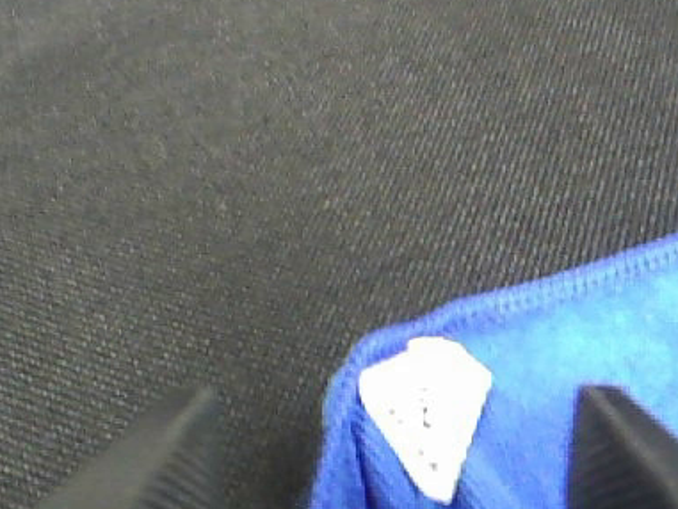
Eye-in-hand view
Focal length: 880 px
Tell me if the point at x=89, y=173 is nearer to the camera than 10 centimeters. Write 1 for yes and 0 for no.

0

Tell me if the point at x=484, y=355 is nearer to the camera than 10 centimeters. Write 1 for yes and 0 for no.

0

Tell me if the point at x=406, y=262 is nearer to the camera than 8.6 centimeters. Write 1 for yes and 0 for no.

0

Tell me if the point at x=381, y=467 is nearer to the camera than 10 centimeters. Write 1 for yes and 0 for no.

0

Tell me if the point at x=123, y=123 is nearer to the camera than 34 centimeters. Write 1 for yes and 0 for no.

1

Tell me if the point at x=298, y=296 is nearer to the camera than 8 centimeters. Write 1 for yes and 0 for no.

0

